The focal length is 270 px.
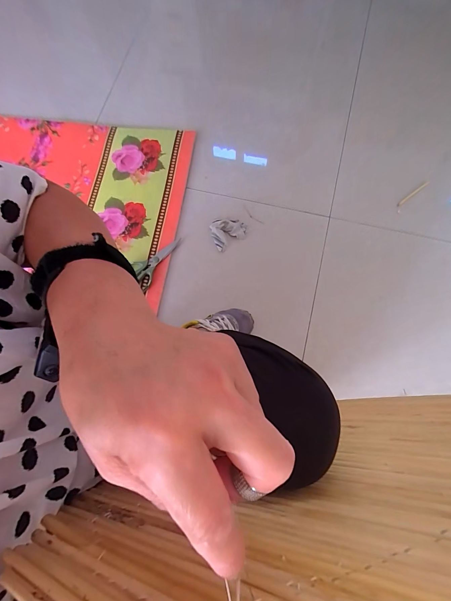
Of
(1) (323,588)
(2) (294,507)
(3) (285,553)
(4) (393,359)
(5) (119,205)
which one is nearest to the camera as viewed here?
(1) (323,588)

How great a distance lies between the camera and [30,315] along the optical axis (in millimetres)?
239

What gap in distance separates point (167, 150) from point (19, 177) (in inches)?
33.26

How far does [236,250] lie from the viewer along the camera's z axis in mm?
792

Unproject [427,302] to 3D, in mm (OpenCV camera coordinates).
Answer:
(547, 6, 719)

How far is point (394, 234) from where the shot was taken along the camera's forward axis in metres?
0.778

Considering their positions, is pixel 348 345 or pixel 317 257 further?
pixel 317 257

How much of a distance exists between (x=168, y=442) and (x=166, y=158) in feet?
3.357

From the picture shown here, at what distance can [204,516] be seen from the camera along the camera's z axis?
0.312ft

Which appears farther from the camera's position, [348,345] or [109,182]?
[109,182]

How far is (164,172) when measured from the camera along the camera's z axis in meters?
0.869

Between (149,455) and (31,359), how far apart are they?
6.87 inches

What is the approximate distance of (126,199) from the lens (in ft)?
2.782

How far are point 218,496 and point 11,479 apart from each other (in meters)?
0.205

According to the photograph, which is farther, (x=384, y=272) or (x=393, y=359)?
(x=384, y=272)

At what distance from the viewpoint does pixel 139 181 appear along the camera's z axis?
872 millimetres

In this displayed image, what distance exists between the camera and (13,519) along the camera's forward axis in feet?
0.715

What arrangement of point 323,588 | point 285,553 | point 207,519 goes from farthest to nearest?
1. point 285,553
2. point 323,588
3. point 207,519

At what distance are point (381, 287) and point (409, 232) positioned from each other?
0.201 meters

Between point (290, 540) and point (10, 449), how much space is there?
0.210m

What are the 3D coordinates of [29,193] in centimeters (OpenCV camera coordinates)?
(-17.0, -9.2, 23.1)

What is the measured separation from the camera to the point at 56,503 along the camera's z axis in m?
0.254

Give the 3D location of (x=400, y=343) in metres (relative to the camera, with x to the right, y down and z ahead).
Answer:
(0.455, 0.113, 0.695)
